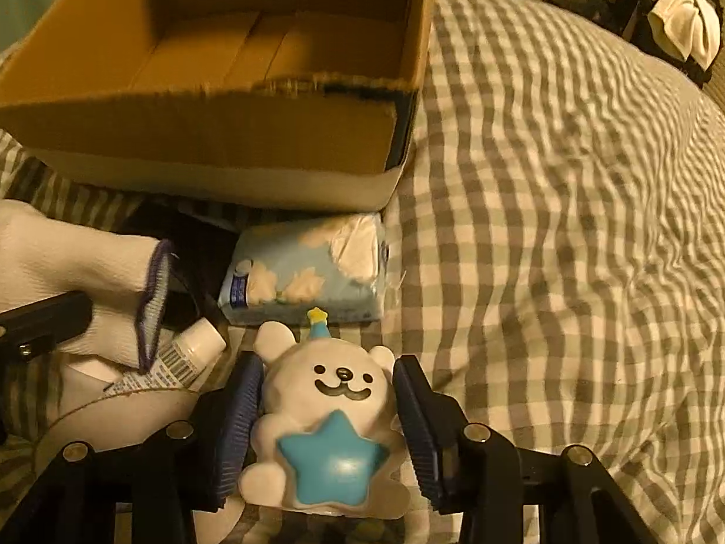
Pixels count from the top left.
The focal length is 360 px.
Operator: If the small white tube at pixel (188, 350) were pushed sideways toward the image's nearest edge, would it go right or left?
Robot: left
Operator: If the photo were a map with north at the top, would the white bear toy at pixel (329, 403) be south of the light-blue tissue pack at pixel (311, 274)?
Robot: yes
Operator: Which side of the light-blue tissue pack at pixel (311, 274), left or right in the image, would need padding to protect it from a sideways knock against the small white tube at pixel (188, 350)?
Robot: left
